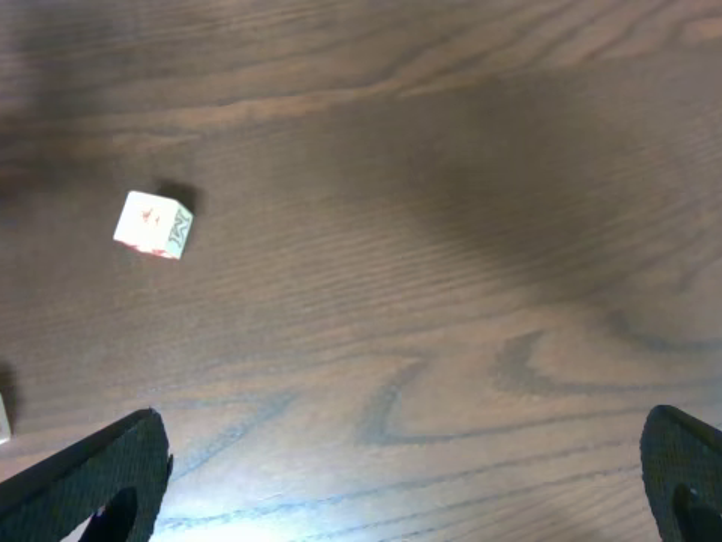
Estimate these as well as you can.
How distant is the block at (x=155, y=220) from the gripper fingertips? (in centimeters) 24.4
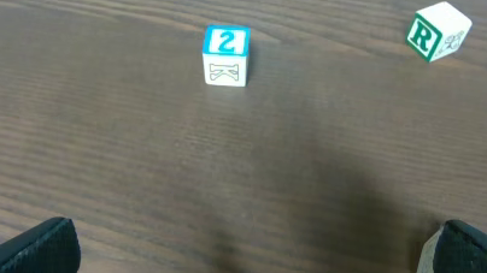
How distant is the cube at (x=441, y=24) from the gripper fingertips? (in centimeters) 25.0
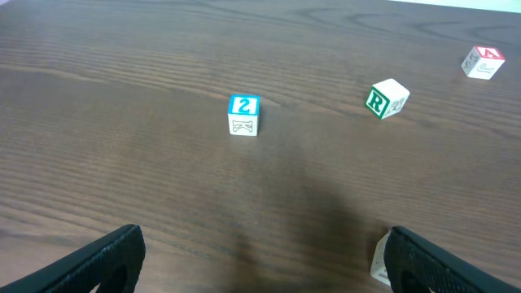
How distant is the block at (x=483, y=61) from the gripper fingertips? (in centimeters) 40.1
